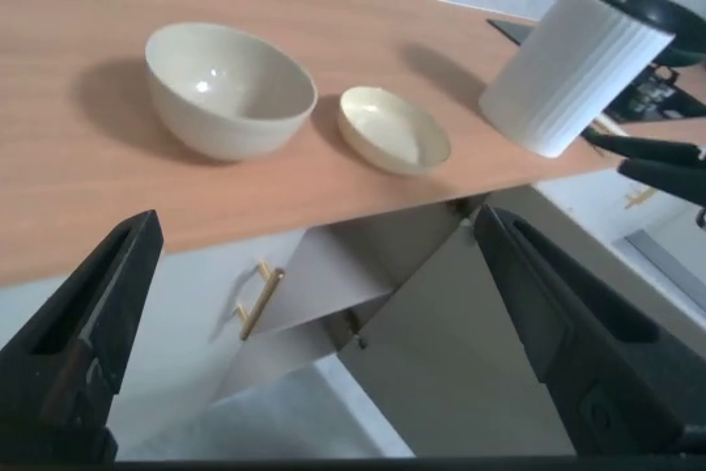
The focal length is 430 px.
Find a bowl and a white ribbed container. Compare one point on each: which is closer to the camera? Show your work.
Bowl: pixel (230, 89), depth ≈ 41.6 cm
White ribbed container: pixel (571, 72), depth ≈ 54.4 cm
Depths: 41.6 < 54.4
Closer: bowl
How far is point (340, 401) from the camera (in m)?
1.11
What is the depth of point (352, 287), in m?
0.82
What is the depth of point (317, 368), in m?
1.15
